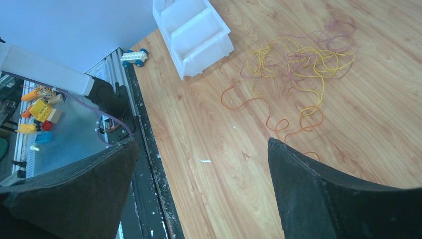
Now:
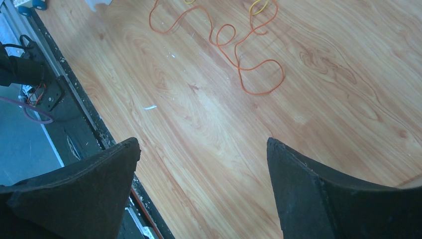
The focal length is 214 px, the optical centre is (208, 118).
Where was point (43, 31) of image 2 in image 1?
[132, 79]
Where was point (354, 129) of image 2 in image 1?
hidden
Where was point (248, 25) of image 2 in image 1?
[297, 121]
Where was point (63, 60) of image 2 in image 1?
[141, 104]
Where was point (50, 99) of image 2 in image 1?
[123, 131]
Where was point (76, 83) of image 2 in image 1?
[146, 125]
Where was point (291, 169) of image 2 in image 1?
on the gripper
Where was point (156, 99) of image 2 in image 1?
[212, 155]
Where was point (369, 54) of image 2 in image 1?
[389, 167]
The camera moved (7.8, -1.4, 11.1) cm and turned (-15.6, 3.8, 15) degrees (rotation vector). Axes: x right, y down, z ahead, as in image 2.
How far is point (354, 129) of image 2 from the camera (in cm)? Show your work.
Match in image 1: hidden, so can't triangulate
Estimated depth ≈ 27.6 cm
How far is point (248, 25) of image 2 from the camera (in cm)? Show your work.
Match in image 1: (297, 121)
Lens distortion: small
Corrected for the turn = (297, 121) rotated by (15.6, -3.8, -15) degrees = (275, 40)
Parallax in x = 275 − 248 = 27 px
Pixels from centre = 275 − 208 = 67 px
Depth = (focal length × move right − pixels from centre × move ahead) ÷ parallax = (214 × 7.8 − 67 × 11.1) ÷ 27 = (1669.2 − 743.7) ÷ 27 = 925.5 ÷ 27 = 34.3 cm
